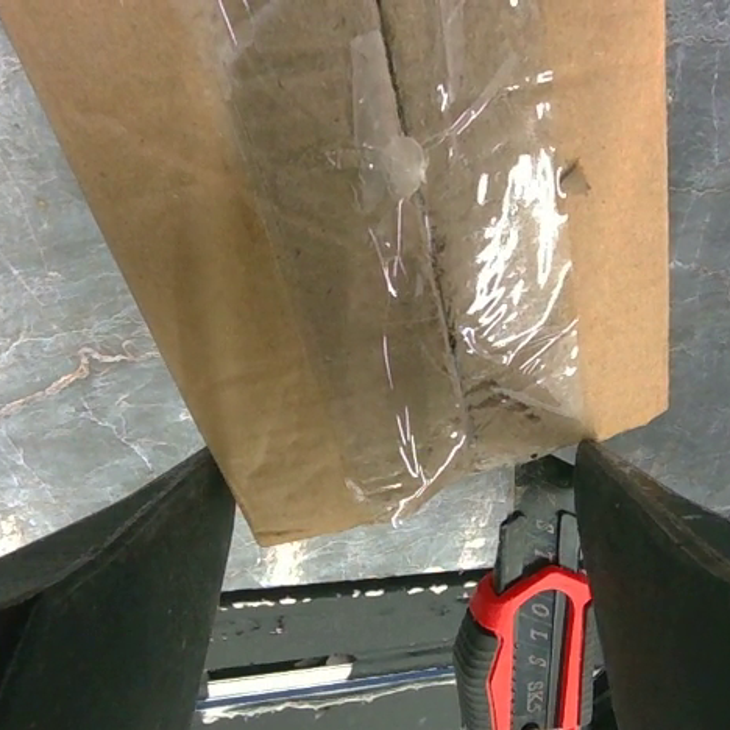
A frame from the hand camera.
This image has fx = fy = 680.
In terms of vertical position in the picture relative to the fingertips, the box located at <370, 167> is further up.
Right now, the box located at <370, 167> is 0.07 metres from the gripper tips.
